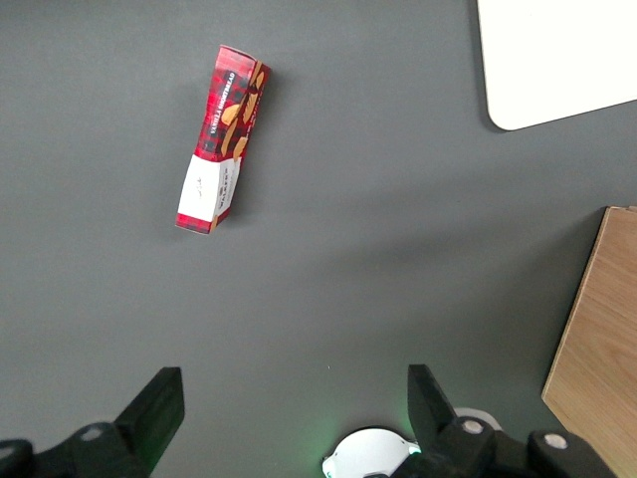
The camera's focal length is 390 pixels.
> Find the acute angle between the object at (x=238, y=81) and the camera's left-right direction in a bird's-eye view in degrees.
70 degrees.
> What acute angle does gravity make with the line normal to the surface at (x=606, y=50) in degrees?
1 degree.
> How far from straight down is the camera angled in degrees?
19 degrees.
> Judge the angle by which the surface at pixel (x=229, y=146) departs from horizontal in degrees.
77 degrees.
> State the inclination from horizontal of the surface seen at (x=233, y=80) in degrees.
19 degrees.
